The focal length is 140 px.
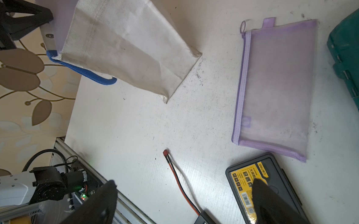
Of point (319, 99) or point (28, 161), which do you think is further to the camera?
point (28, 161)

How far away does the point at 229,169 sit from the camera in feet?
0.887

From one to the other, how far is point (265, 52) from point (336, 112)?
14.4 centimetres

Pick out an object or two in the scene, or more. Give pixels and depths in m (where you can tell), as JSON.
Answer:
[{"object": "white canvas bag", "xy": [129, 40], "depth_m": 0.255}, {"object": "green plastic case", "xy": [357, 71]}]

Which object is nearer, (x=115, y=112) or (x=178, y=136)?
(x=178, y=136)

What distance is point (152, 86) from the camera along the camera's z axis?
340 mm

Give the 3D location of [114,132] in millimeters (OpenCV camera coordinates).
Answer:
(-219, 62, 487)

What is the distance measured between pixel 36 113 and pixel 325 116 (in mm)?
977

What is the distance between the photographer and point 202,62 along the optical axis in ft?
1.138

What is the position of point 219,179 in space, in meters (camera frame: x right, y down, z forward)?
(0.084, 0.129, 0.298)

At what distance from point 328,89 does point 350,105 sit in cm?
3.4

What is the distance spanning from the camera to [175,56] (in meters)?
0.338

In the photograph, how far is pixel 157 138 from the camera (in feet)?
1.284

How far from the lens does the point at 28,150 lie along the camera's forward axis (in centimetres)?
66.1

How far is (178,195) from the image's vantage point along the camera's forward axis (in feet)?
1.116

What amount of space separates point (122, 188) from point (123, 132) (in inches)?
6.10

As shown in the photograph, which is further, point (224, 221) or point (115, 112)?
point (115, 112)

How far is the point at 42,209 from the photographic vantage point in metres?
0.681
